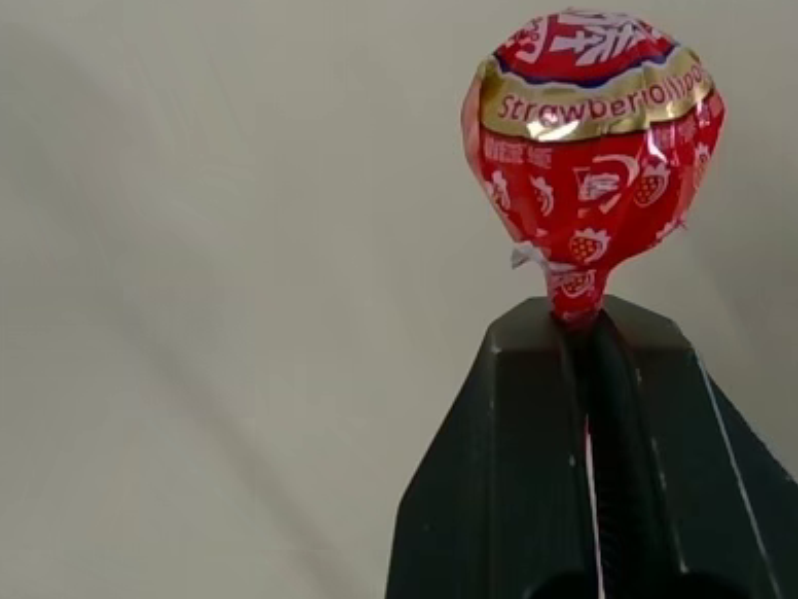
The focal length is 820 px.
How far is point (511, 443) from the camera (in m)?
0.068
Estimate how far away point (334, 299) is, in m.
0.137
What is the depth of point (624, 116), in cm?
8.2
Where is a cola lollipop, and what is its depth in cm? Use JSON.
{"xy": [593, 118], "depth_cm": 8.1}
